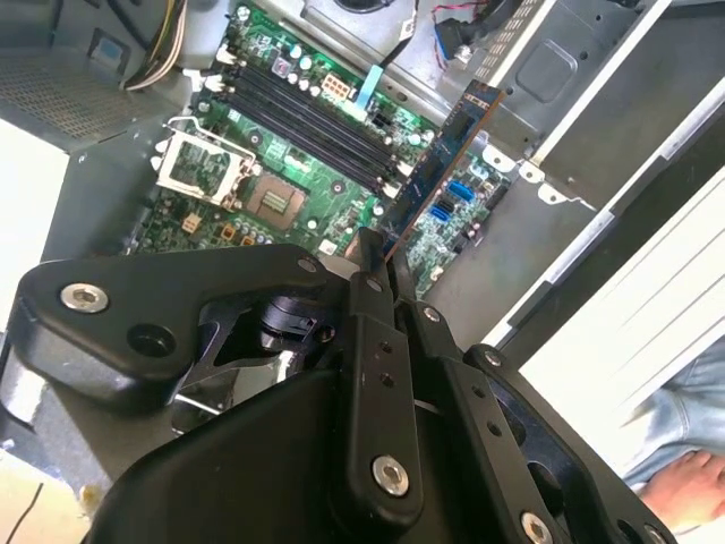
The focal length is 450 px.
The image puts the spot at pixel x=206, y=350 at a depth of 3.5 in.
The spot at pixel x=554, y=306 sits 9.3 in from the camera.
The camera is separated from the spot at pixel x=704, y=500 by 31.0 in.
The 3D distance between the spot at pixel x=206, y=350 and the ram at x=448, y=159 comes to 3.7 in.
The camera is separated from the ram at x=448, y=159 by 5.6 in.
